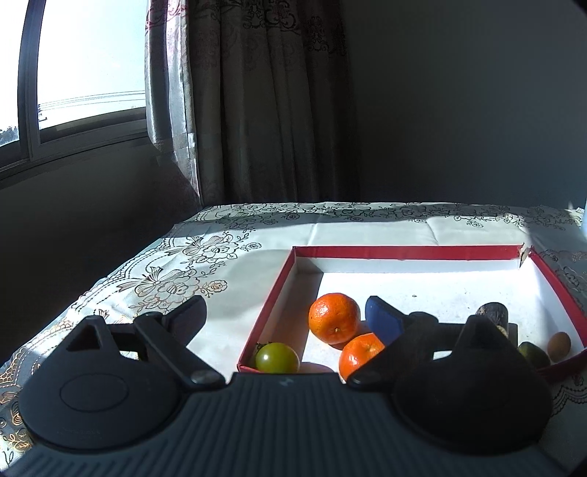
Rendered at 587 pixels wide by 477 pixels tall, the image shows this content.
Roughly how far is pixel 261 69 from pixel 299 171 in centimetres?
36.2

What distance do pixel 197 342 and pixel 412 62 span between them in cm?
128.7

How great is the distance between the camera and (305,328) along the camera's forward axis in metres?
0.240

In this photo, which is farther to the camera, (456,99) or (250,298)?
(456,99)

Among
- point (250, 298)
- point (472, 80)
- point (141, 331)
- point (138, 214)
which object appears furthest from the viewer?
point (472, 80)

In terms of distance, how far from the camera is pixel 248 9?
0.619 metres

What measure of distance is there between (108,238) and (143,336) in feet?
2.307

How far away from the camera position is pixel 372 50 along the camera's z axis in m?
1.009

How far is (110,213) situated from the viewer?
628mm

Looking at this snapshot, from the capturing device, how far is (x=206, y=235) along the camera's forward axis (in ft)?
1.554

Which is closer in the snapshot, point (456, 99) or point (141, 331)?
point (141, 331)

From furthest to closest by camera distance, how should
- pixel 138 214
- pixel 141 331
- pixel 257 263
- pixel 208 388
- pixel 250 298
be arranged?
pixel 138 214 > pixel 257 263 > pixel 250 298 > pixel 141 331 > pixel 208 388

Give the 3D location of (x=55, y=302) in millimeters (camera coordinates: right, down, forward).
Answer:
(-611, 183, 514)

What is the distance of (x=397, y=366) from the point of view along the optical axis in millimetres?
64

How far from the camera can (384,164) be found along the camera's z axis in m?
1.170

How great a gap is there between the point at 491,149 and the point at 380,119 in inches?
20.98

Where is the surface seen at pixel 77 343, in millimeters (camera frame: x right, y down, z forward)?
(-74, 39, 69)

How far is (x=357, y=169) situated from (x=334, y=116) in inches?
11.29

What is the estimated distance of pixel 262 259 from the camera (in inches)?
14.62

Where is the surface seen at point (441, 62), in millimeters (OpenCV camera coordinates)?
(676, -746, 881)

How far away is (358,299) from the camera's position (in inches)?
10.61

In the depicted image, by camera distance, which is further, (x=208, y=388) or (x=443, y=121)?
(x=443, y=121)

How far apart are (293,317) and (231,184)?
0.515 m
